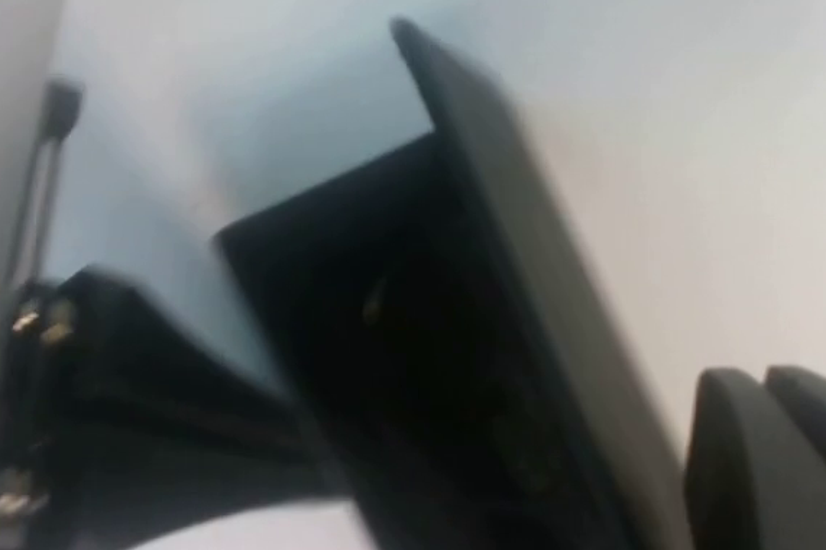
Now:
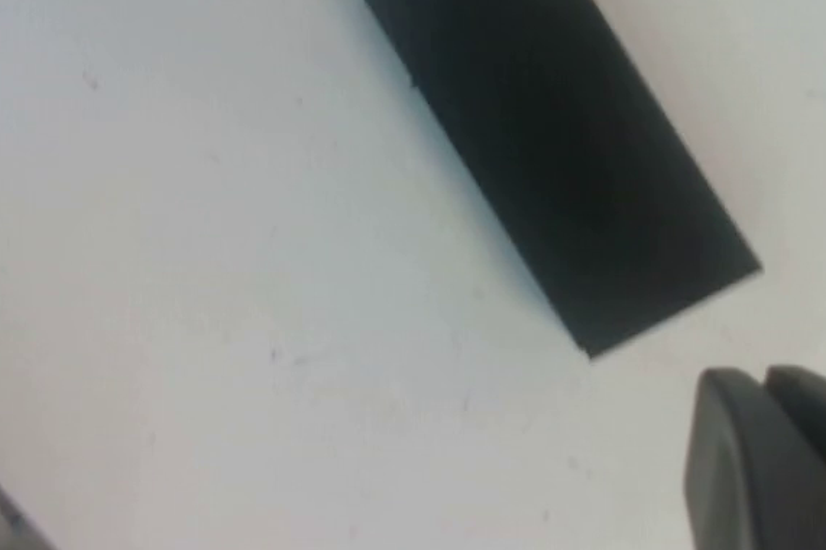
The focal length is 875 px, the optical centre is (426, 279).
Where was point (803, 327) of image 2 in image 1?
out of view
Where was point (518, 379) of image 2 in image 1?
out of view
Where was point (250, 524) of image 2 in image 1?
out of view
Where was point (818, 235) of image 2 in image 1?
out of view
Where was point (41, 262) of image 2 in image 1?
out of view
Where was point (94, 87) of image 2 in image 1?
out of view
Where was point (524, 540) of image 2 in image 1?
out of view
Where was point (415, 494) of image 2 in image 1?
out of view
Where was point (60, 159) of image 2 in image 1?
out of view
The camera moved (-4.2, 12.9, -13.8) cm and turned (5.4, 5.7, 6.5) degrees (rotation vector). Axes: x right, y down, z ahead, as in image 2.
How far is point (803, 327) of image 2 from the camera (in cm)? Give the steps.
In image 1: out of view, so can't triangulate
Depth by eye ≈ 32.4 cm
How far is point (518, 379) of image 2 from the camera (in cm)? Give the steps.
In image 1: out of view, so can't triangulate
Depth by eye ≈ 33.6 cm
